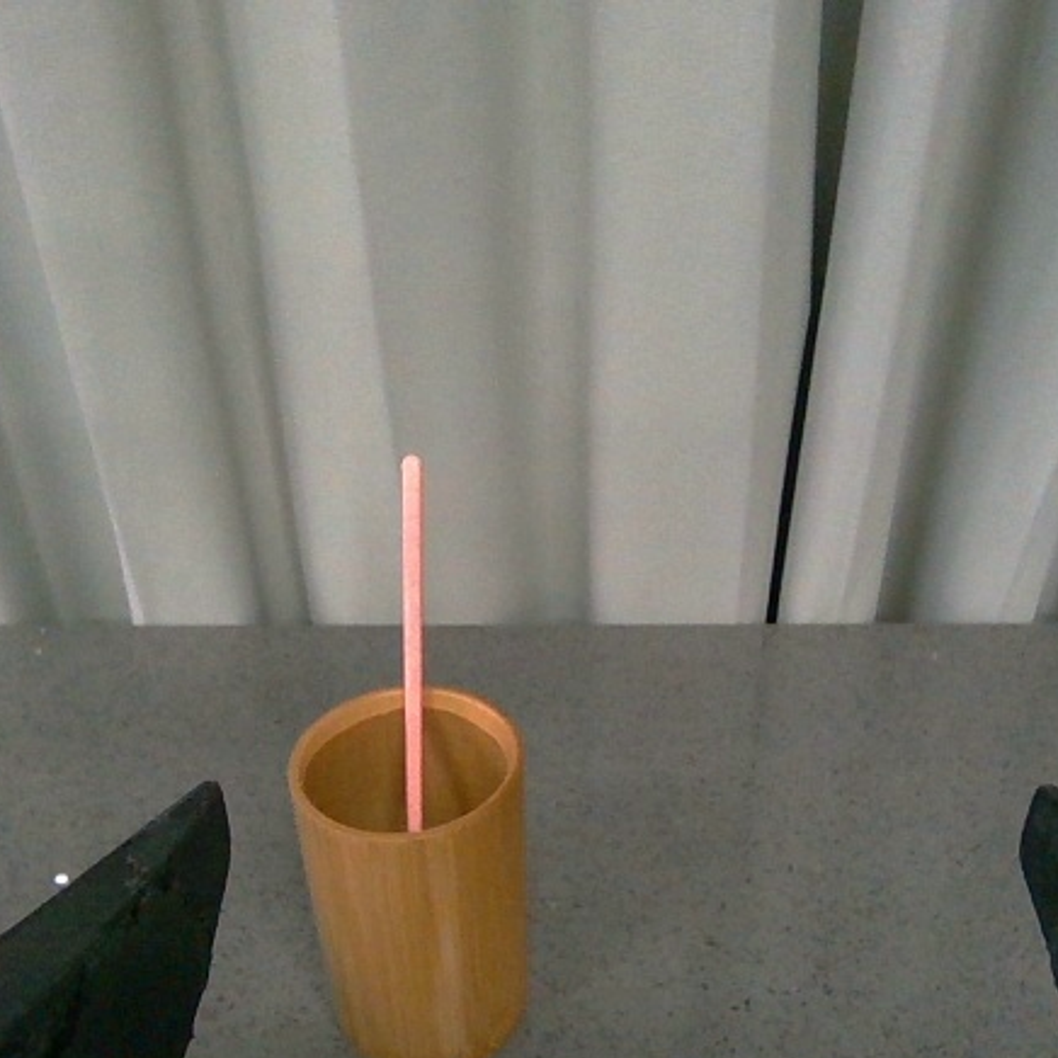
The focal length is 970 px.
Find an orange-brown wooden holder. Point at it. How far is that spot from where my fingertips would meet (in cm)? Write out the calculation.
Where the fingertips would meet: at (604, 811), depth ~ 10.0 cm
Orange-brown wooden holder: at (421, 911), depth ~ 31.7 cm
Ahead = object depth - fingertip depth = 31.7 - 10.0 = 21.7 cm
Right of the fingertips ~ -4.3 cm
Down from the fingertips ~ 8.2 cm
Total distance = sqrt(ahead**2 + right**2 + down**2) = sqrt(21.7**2 + (-4.3)**2 + 8.2**2) = 23.6 cm
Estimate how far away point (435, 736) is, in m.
0.371
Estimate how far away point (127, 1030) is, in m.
0.079
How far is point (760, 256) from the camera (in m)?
0.521
